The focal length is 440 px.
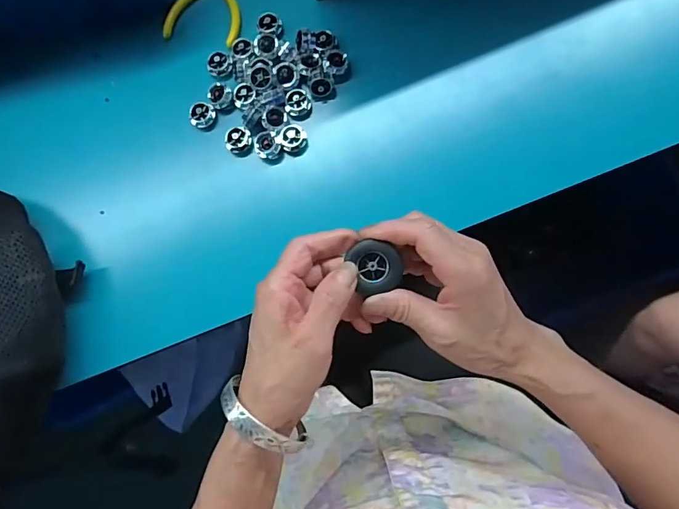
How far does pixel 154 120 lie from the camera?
445 millimetres

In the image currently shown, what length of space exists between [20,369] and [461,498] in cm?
35.0

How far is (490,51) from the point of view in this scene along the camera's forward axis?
0.43 meters

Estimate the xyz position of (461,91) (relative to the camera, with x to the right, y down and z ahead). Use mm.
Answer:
(114, -156, 426)

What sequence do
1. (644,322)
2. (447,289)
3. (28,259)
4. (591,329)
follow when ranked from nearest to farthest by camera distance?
(447,289) < (28,259) < (644,322) < (591,329)

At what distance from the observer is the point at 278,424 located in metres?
0.27

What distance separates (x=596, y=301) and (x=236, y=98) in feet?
3.01

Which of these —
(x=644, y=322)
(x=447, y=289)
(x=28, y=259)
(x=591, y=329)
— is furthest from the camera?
(x=591, y=329)

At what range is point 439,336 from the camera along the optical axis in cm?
28.5

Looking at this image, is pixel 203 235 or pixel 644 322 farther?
pixel 644 322

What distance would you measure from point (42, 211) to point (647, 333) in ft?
2.52

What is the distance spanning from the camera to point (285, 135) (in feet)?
1.35

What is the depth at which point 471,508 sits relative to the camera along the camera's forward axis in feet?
0.87

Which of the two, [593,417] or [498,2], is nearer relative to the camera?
[593,417]

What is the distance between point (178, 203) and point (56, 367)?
0.613ft

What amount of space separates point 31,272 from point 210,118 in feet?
0.70

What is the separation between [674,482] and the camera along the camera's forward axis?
298 millimetres

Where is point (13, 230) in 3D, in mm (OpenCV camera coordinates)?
(-291, -22, 376)

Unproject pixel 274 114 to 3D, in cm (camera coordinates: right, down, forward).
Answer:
(-6.3, -13.4, 41.4)

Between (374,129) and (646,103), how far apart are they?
0.789 ft

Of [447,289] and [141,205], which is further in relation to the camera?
[141,205]

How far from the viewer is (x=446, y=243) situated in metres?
0.27

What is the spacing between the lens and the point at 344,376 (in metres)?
0.55
